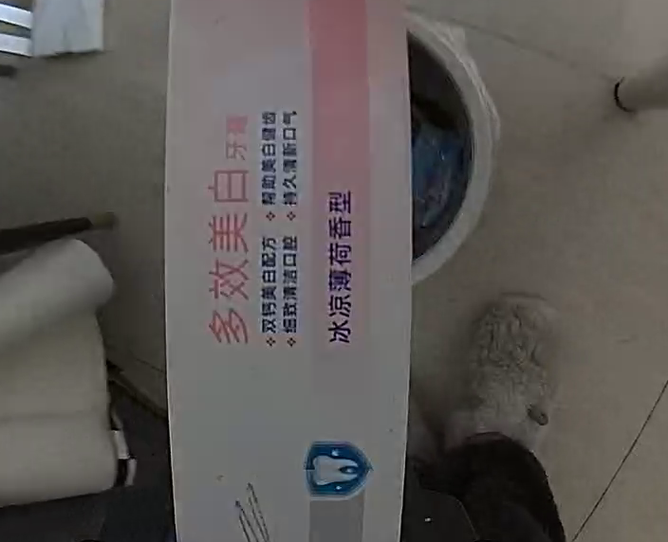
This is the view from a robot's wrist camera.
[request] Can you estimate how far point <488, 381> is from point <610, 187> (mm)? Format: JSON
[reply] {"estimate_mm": 274}
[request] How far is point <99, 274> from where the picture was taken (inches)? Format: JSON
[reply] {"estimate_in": 27.9}
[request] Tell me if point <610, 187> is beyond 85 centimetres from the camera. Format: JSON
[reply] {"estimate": false}
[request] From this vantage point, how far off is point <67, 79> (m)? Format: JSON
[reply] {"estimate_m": 0.806}
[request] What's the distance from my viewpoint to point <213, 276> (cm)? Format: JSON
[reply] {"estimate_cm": 7.8}
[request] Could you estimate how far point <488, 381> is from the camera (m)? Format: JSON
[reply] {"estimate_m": 0.656}
